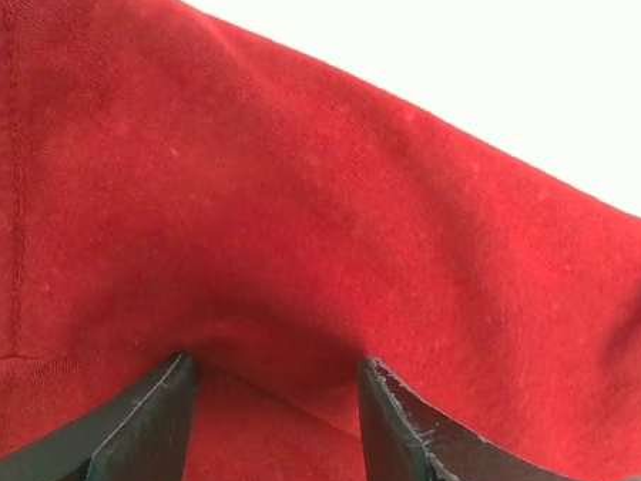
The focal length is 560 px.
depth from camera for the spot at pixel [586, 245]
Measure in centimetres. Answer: Its depth is about 16.5 cm.
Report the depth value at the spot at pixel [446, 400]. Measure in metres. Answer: Roughly 0.163 m.
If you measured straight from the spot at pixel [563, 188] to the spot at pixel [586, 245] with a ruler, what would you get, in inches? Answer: Looks like 0.7 in.
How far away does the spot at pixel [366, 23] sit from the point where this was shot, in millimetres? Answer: It's 141 mm away.
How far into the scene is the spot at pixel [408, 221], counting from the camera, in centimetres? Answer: Around 15.0 cm.
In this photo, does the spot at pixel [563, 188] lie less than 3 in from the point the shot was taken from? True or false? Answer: false
